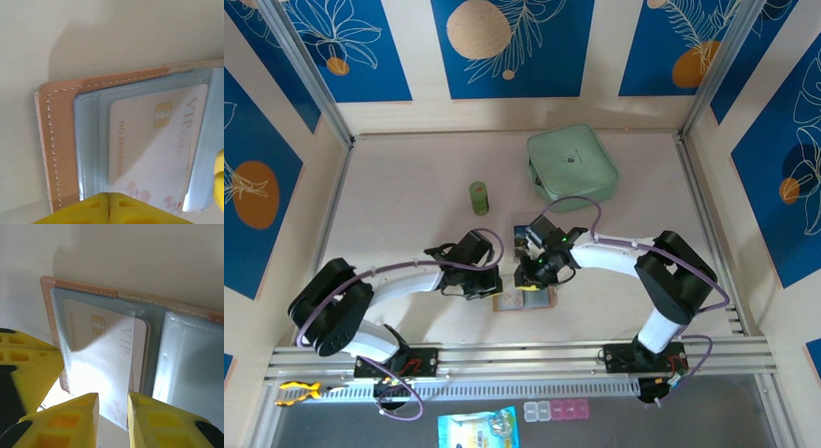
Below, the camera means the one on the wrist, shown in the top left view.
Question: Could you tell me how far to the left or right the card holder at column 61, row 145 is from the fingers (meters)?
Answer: The left/right displacement of the card holder at column 61, row 145 relative to the tool tip is 0.02 m left.

